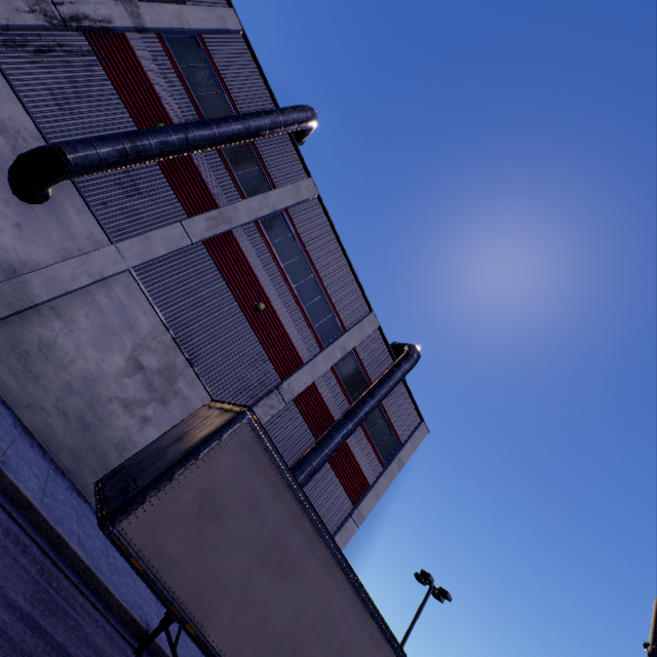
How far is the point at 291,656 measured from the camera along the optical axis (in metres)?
6.40

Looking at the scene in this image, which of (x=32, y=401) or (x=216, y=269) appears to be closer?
(x=32, y=401)

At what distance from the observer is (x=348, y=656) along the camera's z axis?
716 centimetres

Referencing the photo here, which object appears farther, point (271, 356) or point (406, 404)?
point (406, 404)

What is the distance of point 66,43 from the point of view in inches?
447

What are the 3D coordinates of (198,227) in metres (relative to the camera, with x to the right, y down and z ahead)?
(-5.29, -4.12, 13.39)

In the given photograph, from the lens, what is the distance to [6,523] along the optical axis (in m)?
5.75

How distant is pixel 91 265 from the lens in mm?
11094

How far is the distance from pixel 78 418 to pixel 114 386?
1.35 meters

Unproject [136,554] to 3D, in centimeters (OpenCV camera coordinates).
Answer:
(-300, 353, 512)

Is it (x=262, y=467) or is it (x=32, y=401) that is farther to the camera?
(x=32, y=401)

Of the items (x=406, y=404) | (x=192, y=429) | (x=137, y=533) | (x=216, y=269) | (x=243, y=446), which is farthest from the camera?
(x=406, y=404)

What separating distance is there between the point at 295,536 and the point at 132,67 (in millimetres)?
16872

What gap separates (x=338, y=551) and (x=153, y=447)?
15.5 ft

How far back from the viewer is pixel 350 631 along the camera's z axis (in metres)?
7.26

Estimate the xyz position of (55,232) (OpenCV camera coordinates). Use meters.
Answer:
(-8.93, -3.14, 10.76)

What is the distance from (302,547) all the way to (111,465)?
8.06 metres

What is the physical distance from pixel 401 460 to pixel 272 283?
1283 cm

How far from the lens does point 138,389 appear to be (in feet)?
38.7

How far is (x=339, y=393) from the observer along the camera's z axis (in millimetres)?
17359

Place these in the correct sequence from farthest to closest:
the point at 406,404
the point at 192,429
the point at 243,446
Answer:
the point at 406,404 > the point at 192,429 > the point at 243,446

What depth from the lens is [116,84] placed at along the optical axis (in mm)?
12203

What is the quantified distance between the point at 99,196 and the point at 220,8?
1078 cm
